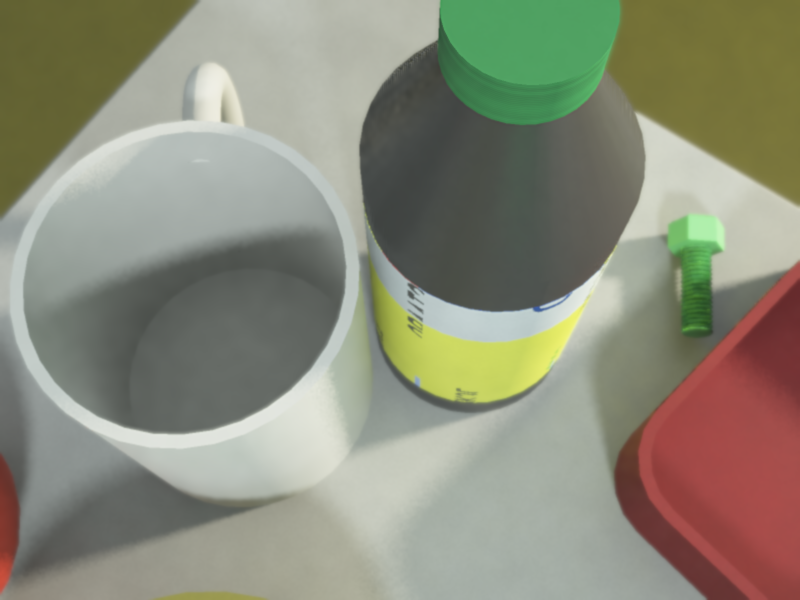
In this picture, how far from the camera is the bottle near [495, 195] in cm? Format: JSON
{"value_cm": 18.9}
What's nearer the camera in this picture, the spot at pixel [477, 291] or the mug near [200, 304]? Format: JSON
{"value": "spot at pixel [477, 291]"}
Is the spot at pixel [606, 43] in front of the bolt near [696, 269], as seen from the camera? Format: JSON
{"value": true}
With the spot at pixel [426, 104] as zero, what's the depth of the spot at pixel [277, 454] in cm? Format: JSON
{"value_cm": 5.9}
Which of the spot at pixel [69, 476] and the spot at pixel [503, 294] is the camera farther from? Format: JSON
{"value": "spot at pixel [69, 476]"}
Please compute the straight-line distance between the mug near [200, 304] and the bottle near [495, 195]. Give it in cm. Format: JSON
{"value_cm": 16.0}
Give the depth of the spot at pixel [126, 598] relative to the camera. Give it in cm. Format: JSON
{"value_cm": 29.8}
